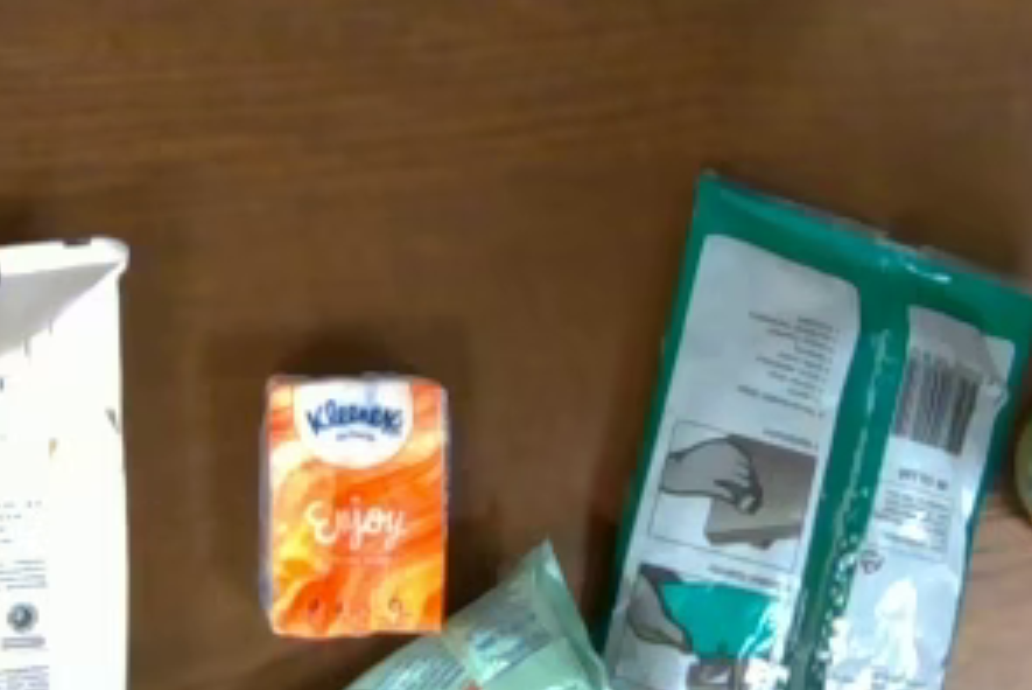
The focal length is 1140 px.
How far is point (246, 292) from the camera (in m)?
0.354
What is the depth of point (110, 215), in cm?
34.5
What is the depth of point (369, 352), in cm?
36.3
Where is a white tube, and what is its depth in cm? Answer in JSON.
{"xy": [1, 320], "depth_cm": 30.9}
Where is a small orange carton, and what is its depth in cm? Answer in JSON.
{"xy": [351, 429], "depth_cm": 33.3}
